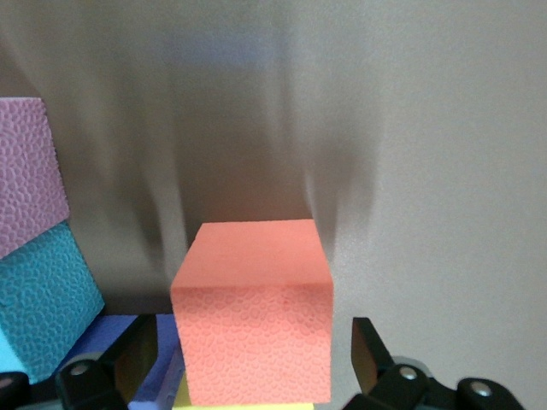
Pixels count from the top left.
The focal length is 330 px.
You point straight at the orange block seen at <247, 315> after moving 0 in left and 1 in up.
